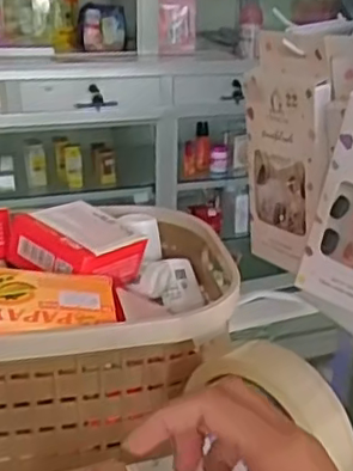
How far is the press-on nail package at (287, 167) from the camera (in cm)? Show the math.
Edges: (290, 35), (290, 272)
True size ≈ 14.2 cm
Size in the image = 272 - 35 = 237 px
Focal length ≈ 730 px
Depth = focal length * true size / size in the image = 730 * 14.2 / 237 = 43.7 cm
